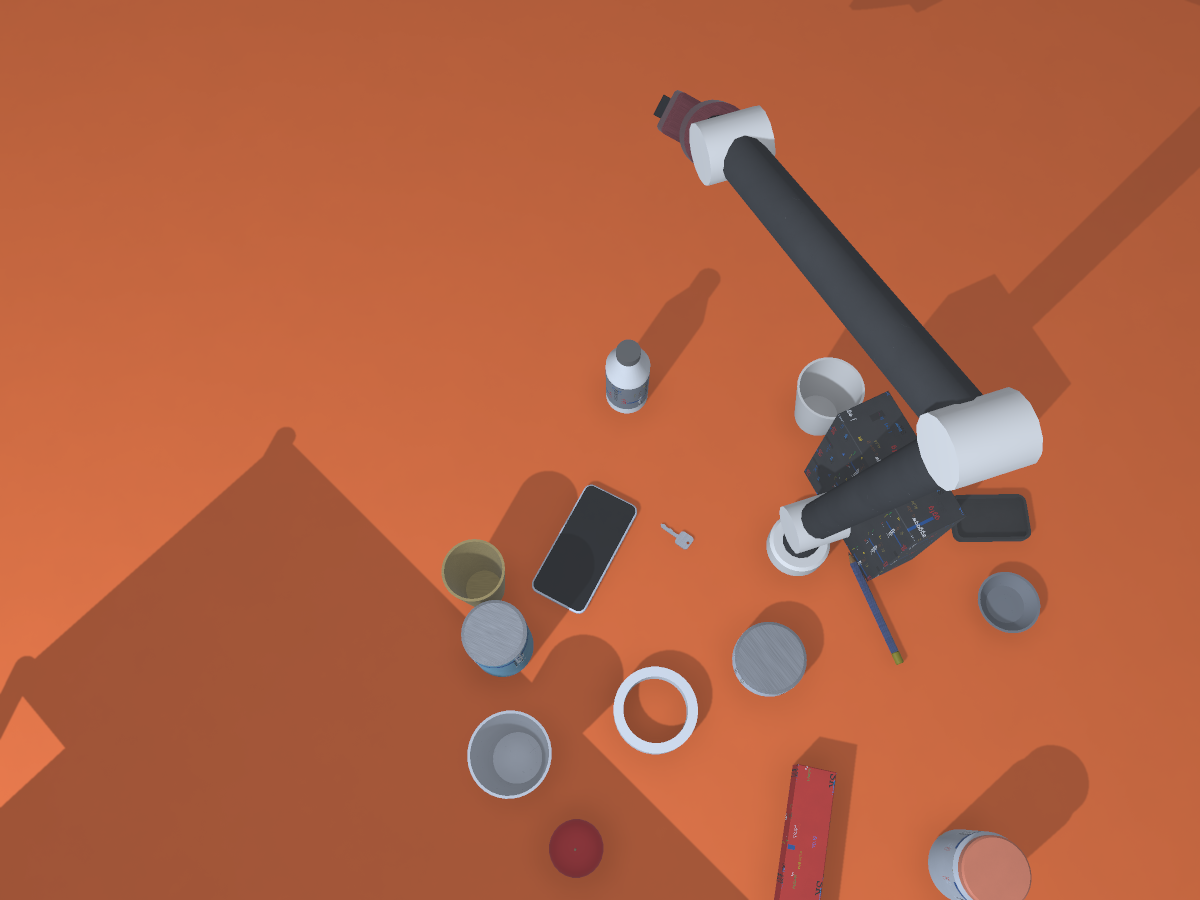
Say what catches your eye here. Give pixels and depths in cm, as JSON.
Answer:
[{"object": "can", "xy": [769, 659], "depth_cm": 115.9}]

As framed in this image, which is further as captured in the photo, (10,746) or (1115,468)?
(1115,468)

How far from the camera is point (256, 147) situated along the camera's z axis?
1451 millimetres

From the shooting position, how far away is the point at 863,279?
752mm

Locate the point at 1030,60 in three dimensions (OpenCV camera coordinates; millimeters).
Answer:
(653, -590, 1490)

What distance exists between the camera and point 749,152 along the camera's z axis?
854 millimetres

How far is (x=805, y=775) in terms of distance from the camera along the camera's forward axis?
1.11 m

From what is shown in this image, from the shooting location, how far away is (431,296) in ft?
4.48

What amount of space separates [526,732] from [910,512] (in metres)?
0.51

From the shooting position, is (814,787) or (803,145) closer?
(814,787)

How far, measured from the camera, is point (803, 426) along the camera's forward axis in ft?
4.19

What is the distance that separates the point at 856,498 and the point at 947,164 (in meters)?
0.76

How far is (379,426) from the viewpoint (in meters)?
1.30

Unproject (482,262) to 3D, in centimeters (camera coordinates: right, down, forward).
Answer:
(-16.5, -26.4, 138.2)

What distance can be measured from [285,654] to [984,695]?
2.777 ft

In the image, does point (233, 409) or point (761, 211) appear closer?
point (761, 211)

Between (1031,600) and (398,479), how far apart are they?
0.81m

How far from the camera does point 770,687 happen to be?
114.8cm
